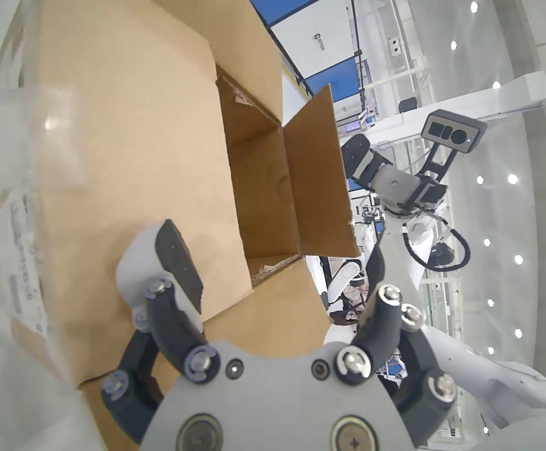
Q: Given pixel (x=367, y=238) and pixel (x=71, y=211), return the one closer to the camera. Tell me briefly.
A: Looking at pixel (x=367, y=238) and pixel (x=71, y=211), the camera sits closer to pixel (x=71, y=211).
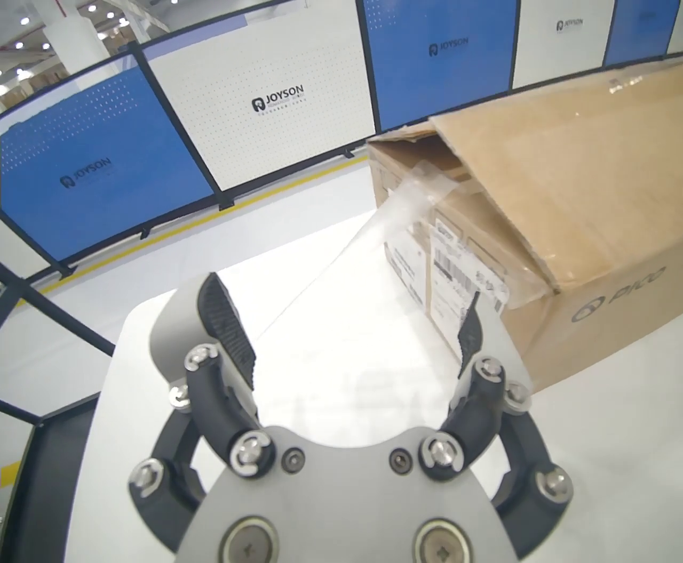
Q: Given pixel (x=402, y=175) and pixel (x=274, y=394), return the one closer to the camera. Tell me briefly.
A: Looking at pixel (x=402, y=175) and pixel (x=274, y=394), the camera sits closer to pixel (x=402, y=175).
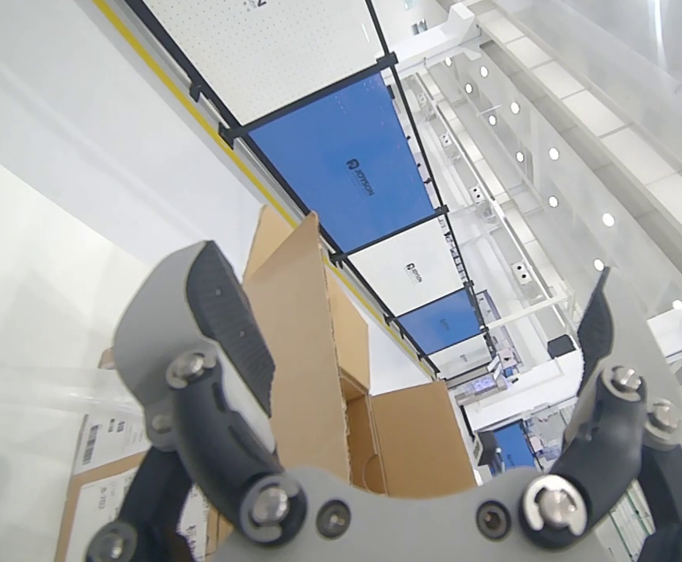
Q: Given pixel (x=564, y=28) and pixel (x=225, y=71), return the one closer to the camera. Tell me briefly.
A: Looking at pixel (x=564, y=28) and pixel (x=225, y=71), the camera sits closer to pixel (x=225, y=71).
